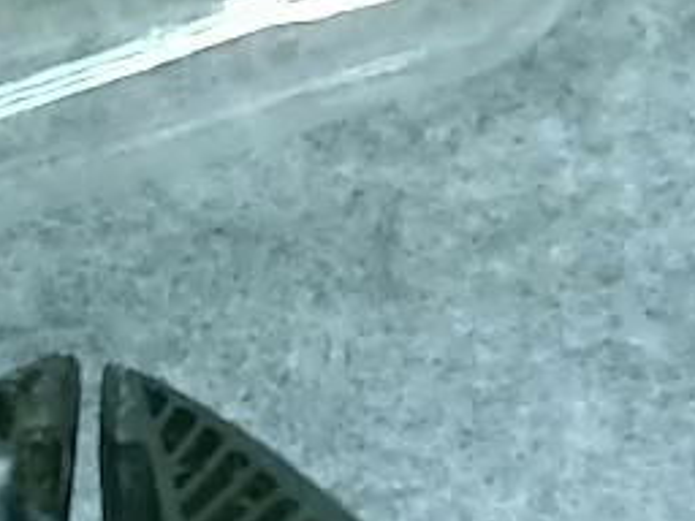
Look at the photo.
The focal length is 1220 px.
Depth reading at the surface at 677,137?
143mm.
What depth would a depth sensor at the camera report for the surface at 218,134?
138mm.
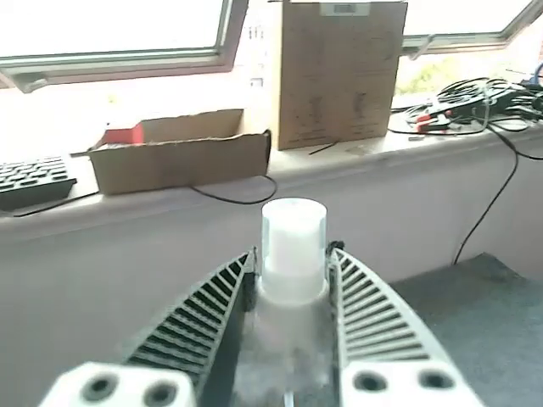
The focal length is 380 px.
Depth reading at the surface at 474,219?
711mm.
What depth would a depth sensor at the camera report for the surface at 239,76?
958mm.
